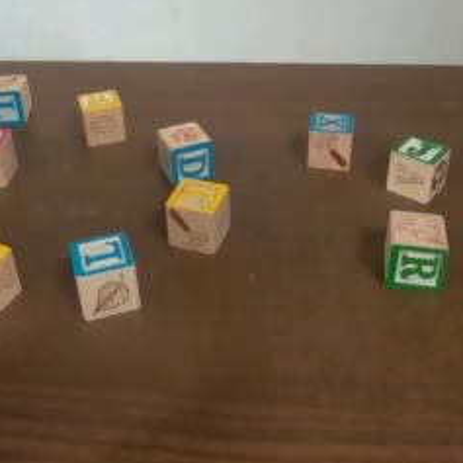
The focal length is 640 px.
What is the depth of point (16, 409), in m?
0.284
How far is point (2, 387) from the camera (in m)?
0.294
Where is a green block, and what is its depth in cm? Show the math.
Position in the image: (417, 266)
Edges: (388, 265), (448, 270)
Span in pixels = √((448 - 388)² + (270 - 265)²) = 60 px
Physical span ≈ 3.2 cm
Distance = focal length · physical span / span in pixels = 640 · 3.2 / 60 = 34.1 cm
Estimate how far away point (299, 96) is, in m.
0.563
